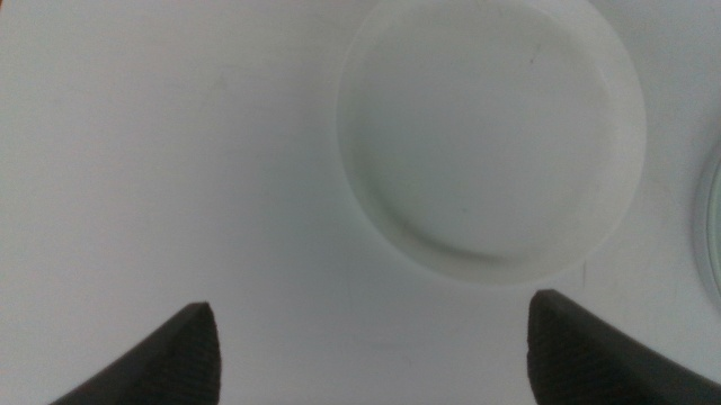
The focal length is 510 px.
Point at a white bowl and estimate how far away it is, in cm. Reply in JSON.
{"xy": [492, 135], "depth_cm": 30.5}
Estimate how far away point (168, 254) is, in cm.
27.5
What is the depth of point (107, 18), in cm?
28.1
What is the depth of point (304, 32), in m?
0.29
